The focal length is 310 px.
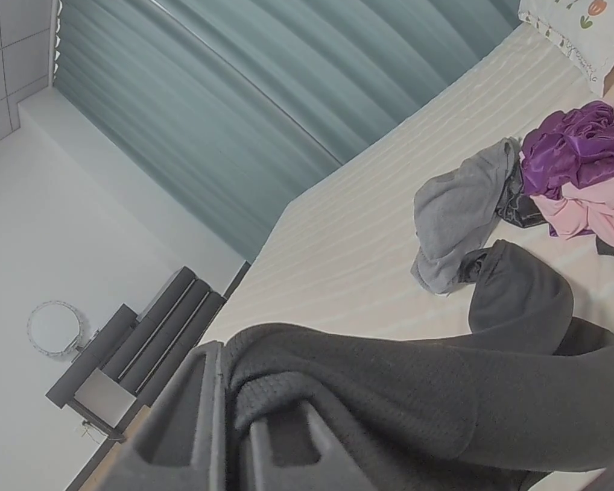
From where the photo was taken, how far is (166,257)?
282.3 cm

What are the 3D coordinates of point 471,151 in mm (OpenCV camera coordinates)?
(432, -221, 767)

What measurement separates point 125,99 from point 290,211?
1.759 metres

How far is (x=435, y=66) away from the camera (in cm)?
136.8

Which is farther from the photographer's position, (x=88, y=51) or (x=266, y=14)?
(x=88, y=51)

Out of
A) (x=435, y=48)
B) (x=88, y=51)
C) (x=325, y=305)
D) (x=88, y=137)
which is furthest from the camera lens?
(x=88, y=137)

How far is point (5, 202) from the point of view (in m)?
2.065

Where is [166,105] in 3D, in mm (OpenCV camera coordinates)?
(-1043, -1053, 2042)

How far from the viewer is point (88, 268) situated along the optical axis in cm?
249.1

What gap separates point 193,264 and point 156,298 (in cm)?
47.9

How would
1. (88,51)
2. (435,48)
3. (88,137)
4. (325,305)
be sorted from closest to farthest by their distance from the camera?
(325,305)
(435,48)
(88,51)
(88,137)

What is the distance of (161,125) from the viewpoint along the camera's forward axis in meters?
2.205

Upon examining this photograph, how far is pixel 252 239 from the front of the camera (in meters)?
2.903

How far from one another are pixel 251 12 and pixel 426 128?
113.0 cm

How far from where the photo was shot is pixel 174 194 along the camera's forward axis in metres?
2.838

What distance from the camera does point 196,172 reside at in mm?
2480

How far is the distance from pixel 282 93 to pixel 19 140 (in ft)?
9.476

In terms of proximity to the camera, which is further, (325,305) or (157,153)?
(157,153)

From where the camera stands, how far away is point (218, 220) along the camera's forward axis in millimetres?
2882

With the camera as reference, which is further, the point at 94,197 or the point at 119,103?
the point at 94,197

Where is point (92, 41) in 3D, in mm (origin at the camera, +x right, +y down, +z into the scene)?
(-1655, -1609, 1746)

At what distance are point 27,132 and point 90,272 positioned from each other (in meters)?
1.677

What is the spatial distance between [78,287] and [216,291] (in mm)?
1317
